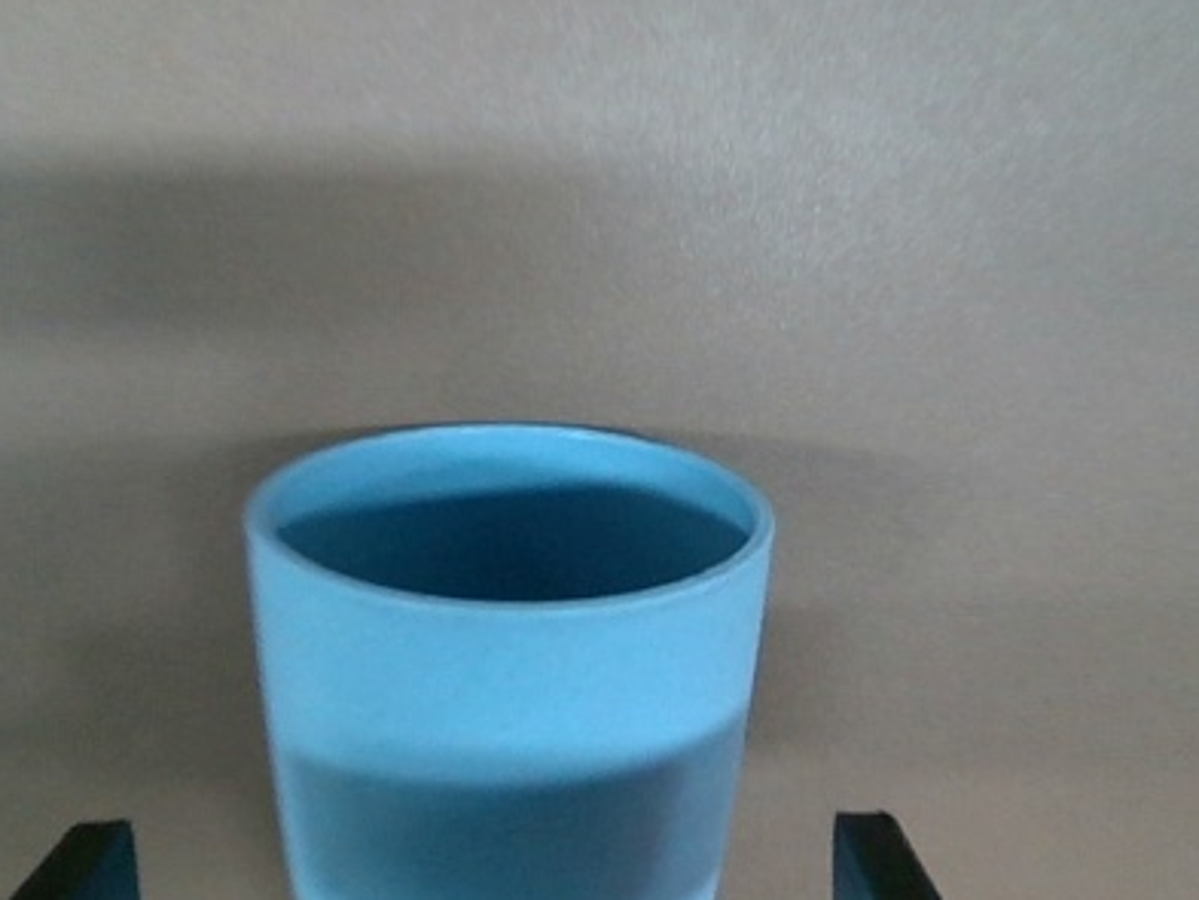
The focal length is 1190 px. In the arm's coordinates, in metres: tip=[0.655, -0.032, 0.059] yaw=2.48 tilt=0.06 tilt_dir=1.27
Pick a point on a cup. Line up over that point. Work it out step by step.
Cup: at (507, 678)
Where the gripper would land: (488, 837)
Error right in the picture ≈ 0.003 m
Error up in the picture ≈ 0.027 m
Picture right, in the arm's axes = (cos(yaw), sin(yaw)) = (cos(2.48), sin(2.48)) = (-0.789, 0.614)
Picture up, in the arm's axes = (-sin(yaw), cos(yaw)) = (-0.614, -0.789)
Move = error right * picture right + error up * picture up = 0.003 * (-0.789, 0.614) + 0.027 * (-0.614, -0.789) = (-0.019, -0.019) m
Target = tip + move = (0.655, -0.032) + (-0.019, -0.019) = (0.636, -0.051) m
Length of the move = sqrt((-0.019)^2 + (-0.019)^2) = 0.027 m
Lined up before moving (within 0.02 m)? 0.027 >= 0.02, so no
